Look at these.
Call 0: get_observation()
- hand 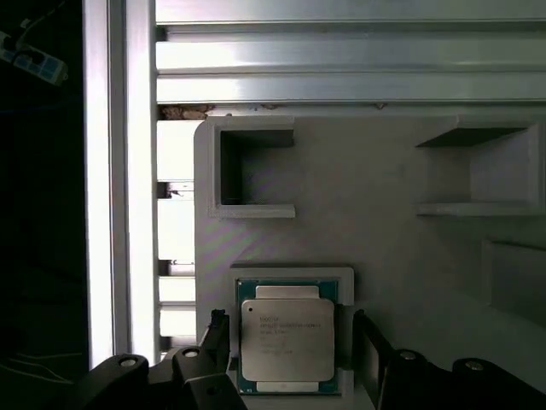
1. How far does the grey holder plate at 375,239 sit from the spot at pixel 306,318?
5.1 centimetres
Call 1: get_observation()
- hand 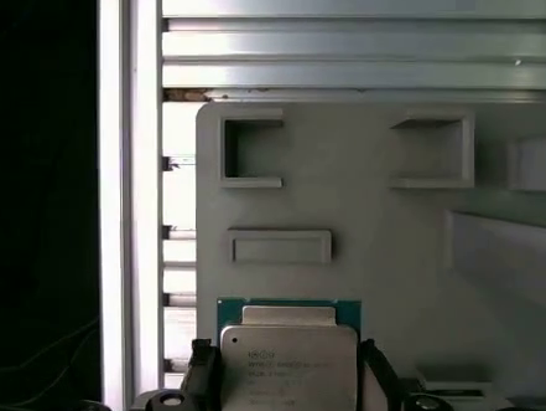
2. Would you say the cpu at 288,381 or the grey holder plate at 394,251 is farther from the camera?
The grey holder plate
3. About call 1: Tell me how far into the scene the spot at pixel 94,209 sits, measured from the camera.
110.4 centimetres
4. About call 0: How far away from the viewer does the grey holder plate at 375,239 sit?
16.5 centimetres
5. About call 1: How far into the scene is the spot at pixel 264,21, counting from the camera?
28.1 centimetres
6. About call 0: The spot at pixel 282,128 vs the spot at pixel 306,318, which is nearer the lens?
The spot at pixel 282,128
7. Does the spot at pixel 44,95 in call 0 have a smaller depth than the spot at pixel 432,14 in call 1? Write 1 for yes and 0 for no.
0
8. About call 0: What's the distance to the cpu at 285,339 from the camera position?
15.2 centimetres
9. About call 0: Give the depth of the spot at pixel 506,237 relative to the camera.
16.4 centimetres
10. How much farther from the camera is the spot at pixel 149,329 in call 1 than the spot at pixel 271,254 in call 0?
12.3 centimetres
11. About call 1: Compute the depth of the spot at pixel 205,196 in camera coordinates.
28.0 centimetres
